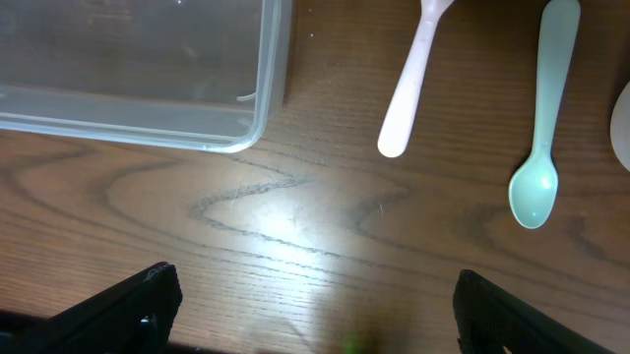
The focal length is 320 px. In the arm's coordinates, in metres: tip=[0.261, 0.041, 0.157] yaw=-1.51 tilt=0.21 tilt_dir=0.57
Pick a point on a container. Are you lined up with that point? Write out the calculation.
Container: at (139, 72)
Spot straight below the gripper: (334, 167)
Offset right in the picture ≈ -0.159 m
Offset up in the picture ≈ 0.075 m
Picture right, in the arm's axes = (cos(yaw), sin(yaw)) = (cos(-1.51), sin(-1.51)) = (0.061, -0.998)
Picture up, in the arm's axes = (-sin(yaw), cos(yaw)) = (0.998, 0.061)
Move = offset right × picture right + offset up × picture up = -0.159 × (0.061, -0.998) + 0.075 × (0.998, 0.061) = (0.065, 0.163) m
New position = tip + move = (0.261, 0.041) + (0.065, 0.163) = (0.326, 0.204) m
Length of the move = √(0.065² + 0.163²) = 0.175 m
Lined up (within 0.02 m)? 0.175 ≥ 0.02, so no
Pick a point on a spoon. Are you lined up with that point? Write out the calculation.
Spoon: at (535, 180)
Spot straight below the gripper: (334, 167)
Offset right in the picture ≈ 0.148 m
Offset up in the picture ≈ -0.004 m
Picture right, in the arm's axes = (cos(yaw), sin(yaw)) = (cos(-1.51), sin(-1.51)) = (0.061, -0.998)
Picture up, in the arm's axes = (-sin(yaw), cos(yaw)) = (0.998, 0.061)
Move = offset right × picture right + offset up × picture up = 0.148 × (0.061, -0.998) + (-0.004) × (0.998, 0.061) = (0.005, -0.148) m
New position = tip + move = (0.261, 0.041) + (0.005, -0.148) = (0.266, -0.107) m
Length of the move = √(0.005² + (-0.148)²) = 0.148 m
Lined up (within 0.02 m)? 0.148 ≥ 0.02, so no
